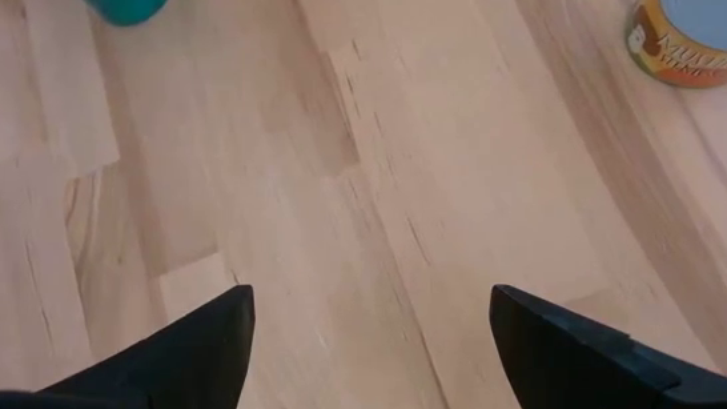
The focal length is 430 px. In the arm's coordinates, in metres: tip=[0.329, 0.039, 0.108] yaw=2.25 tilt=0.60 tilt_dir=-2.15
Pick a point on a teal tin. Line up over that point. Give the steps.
Teal tin: pixel (123, 11)
Where the gripper would land: (403, 310)
Gap right in the image ≈ -0.171 m
Gap up in the image ≈ 0.187 m
Image right, in the arm's axes = (cos(yaw), sin(yaw)) = (cos(2.25), sin(2.25)) = (-0.628, 0.778)
Image up, in the arm's axes = (-sin(yaw), cos(yaw)) = (-0.778, -0.628)
Move = gap right × image right + gap up × image up = -0.171 × (-0.628, 0.778) + 0.187 × (-0.778, -0.628) = (-0.038, -0.250) m
New position = tip + move = (0.329, 0.039) + (-0.038, -0.250) = (0.291, -0.211) m
Distance to move = √((-0.038)² + (-0.250)²) = 0.253 m
Lined up before moving (within 0.02 m)? 0.253 ≥ 0.02, so no
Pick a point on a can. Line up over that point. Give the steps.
Can: pixel (685, 63)
Where the gripper would land: (403, 310)
Gap right in the image ≈ 0.136 m
Gap up in the image ≈ 0.114 m
Image right, in the arm's axes = (cos(yaw), sin(yaw)) = (cos(2.25), sin(2.25)) = (-0.628, 0.778)
Image up, in the arm's axes = (-sin(yaw), cos(yaw)) = (-0.778, -0.628)
Move = gap right × image right + gap up × image up = 0.136 × (-0.628, 0.778) + 0.114 × (-0.778, -0.628) = (-0.174, 0.034) m
New position = tip + move = (0.329, 0.039) + (-0.174, 0.034) = (0.155, 0.073) m
Distance to move = √((-0.174)² + 0.034²) = 0.177 m
Lined up before moving (within 0.02 m)? 0.177 ≥ 0.02, so no
